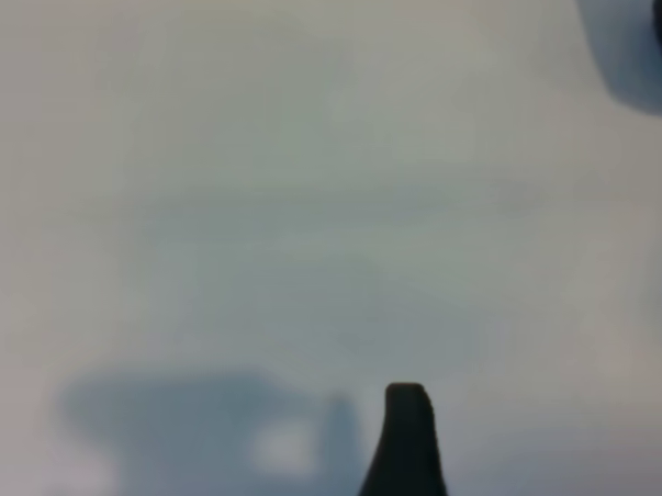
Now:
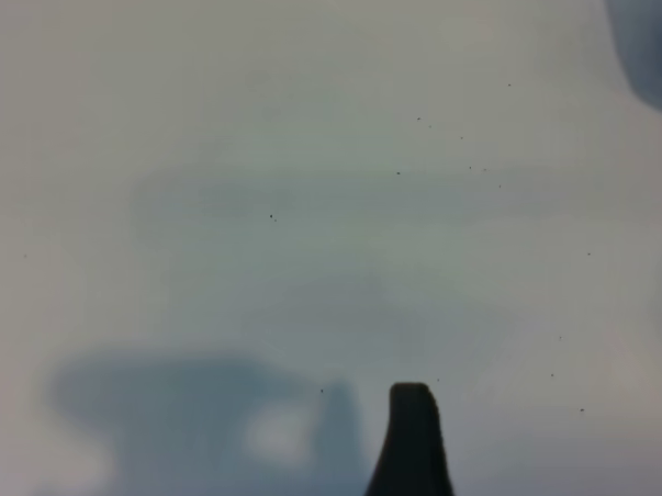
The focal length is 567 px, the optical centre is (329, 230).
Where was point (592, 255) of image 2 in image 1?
[574, 254]
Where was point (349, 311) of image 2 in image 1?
[344, 322]
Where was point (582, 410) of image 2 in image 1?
[573, 404]
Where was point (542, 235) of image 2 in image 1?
[526, 238]
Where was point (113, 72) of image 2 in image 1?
[107, 109]
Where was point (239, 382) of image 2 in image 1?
[242, 397]
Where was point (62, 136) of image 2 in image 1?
[61, 173]
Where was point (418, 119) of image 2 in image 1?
[401, 134]
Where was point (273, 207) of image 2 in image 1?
[266, 228]
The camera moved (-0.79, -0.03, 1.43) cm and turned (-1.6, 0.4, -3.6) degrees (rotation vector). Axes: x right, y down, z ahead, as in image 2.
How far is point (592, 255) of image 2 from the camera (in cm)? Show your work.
Same point in image 1: (574, 254)
Lens distortion: small
Corrected for the turn = (574, 254) rotated by (1.6, -0.4, 3.6) degrees = (568, 253)
Parallax in x = 568 − 592 = -24 px
Pixels from centre = 568 − 329 = 239 px
Depth = (focal length × move right − pixels from centre × move ahead) / parallax = (567 × (-0.79) − 239 × 1.43) / (-24) = (-447.93 − 341.77) / (-24) = -789.7 / (-24) = 32.9 cm
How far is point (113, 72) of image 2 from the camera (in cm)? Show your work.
Same point in image 1: (107, 109)
Lens distortion: small
Corrected for the turn = (107, 109) rotated by (1.6, -0.4, 3.6) degrees = (110, 78)
Parallax in y = 78 − 72 = 6 px, too small to triangulate
Estimated depth ≈ 37.3 cm
